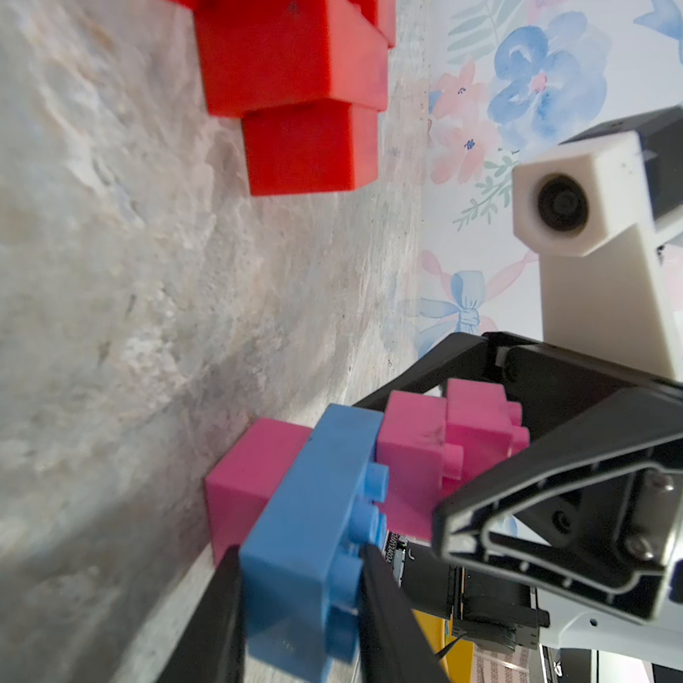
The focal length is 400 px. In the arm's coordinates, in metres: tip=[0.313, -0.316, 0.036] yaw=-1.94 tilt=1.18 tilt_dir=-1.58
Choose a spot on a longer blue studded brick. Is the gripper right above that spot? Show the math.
Longer blue studded brick: at (300, 561)
Going straight down, the gripper lands at: (226, 537)
Gap right in the image: about -0.015 m (measured in the arm's xy plane; from this camera angle, the point appears right of the landing spot)
Gap up in the image: about 0.011 m (measured in the arm's xy plane; from this camera angle, the point appears below the landing spot)
Image right, in the arm's axes = (cos(yaw), sin(yaw)) = (cos(-1.94), sin(-1.94)) = (-0.361, -0.933)
Image up, in the arm's axes = (-sin(yaw), cos(yaw)) = (0.933, -0.361)
Move = gap right * image right + gap up * image up = -0.015 * (-0.361, -0.933) + 0.011 * (0.933, -0.361) = (0.016, 0.010) m
Goal = tip + move = (0.313, -0.316) + (0.016, 0.010) = (0.329, -0.306) m
Distance to move = sqrt(0.016^2 + 0.010^2) = 0.019 m
Lined up (within 0.02 m)? 0.019 < 0.02, so yes
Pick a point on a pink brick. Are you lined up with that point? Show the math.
Pink brick: at (241, 483)
Going straight down, the gripper lands at: (226, 537)
Gap right in the image: about 0.001 m
Gap up in the image: about 0.014 m
Image right, in the arm's axes = (cos(yaw), sin(yaw)) = (cos(-1.94), sin(-1.94)) = (-0.361, -0.933)
Image up, in the arm's axes = (-sin(yaw), cos(yaw)) = (0.933, -0.361)
Move = gap right * image right + gap up * image up = 0.001 * (-0.361, -0.933) + 0.014 * (0.933, -0.361) = (0.013, -0.006) m
Goal = tip + move = (0.313, -0.316) + (0.013, -0.006) = (0.326, -0.322) m
Distance to move = sqrt(0.013^2 + (-0.006)^2) = 0.014 m
Lined up (within 0.02 m)? 0.014 < 0.02, so yes
